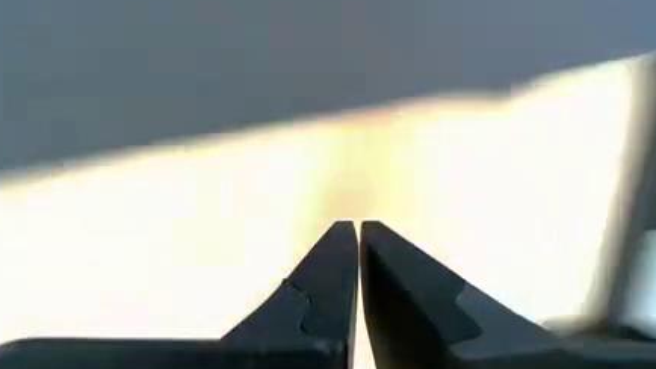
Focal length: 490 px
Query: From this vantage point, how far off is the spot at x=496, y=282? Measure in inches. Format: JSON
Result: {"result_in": 7.0}
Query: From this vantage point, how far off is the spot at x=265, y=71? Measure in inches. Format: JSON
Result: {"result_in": 5.7}
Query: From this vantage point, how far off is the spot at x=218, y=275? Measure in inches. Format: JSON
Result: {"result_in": 5.9}
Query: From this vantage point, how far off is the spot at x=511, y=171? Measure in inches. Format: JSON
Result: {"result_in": 6.8}
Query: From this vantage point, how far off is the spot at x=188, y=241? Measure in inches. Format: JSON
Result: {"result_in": 5.8}
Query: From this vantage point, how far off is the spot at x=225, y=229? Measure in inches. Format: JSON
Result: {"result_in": 5.9}
